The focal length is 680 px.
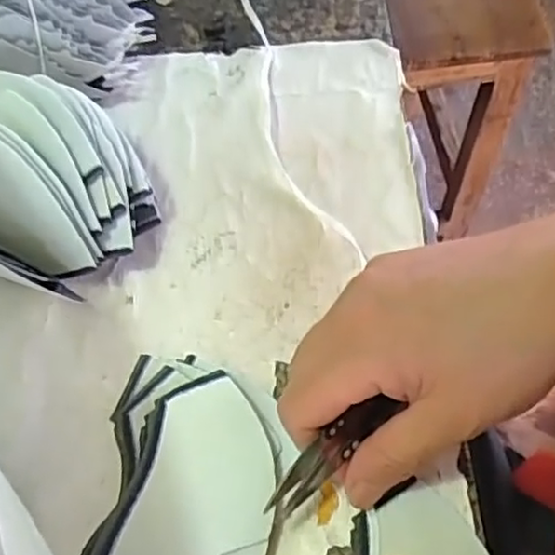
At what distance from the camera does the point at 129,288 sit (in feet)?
1.103

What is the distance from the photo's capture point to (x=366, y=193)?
1.199 feet

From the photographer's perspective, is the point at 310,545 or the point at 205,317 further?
the point at 205,317

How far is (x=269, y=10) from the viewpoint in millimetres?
445

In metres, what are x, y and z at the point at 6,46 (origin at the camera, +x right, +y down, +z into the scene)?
(-0.134, -0.113, 0.346)

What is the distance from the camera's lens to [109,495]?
28.2cm

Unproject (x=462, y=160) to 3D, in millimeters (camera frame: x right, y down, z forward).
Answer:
(245, -153, 939)

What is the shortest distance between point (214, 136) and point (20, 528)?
0.251m

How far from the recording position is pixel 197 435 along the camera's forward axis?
0.925ft

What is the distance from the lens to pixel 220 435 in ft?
0.925

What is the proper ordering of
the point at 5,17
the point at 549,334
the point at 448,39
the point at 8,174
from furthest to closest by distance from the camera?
the point at 448,39
the point at 5,17
the point at 8,174
the point at 549,334

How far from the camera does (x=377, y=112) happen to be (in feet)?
1.300

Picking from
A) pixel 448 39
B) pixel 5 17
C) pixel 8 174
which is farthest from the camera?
pixel 448 39

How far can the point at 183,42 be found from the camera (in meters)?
0.430

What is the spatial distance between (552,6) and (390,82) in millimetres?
1381

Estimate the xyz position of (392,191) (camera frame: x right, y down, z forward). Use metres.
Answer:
(0.060, -0.044, 0.367)

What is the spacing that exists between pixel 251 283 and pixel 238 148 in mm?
88

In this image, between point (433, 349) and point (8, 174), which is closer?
point (433, 349)

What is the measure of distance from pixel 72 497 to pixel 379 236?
19.3 cm

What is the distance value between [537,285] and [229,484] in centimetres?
14.0

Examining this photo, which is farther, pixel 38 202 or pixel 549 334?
pixel 38 202

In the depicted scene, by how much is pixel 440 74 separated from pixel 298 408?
2.063ft

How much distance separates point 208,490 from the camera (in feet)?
0.886
